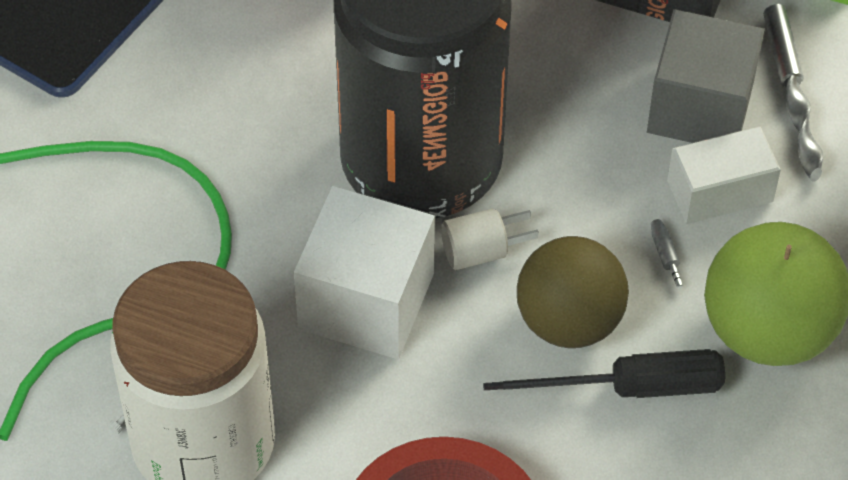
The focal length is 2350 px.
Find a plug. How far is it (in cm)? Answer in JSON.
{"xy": [481, 237], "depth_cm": 121.0}
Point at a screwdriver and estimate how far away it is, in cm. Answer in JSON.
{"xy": [645, 375], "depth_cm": 117.0}
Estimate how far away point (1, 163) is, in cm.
126.1
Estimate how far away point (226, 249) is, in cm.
122.8
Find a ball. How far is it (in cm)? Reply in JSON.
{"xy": [572, 292], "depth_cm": 115.9}
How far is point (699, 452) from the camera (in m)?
1.17
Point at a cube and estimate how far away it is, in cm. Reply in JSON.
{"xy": [703, 78], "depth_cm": 123.5}
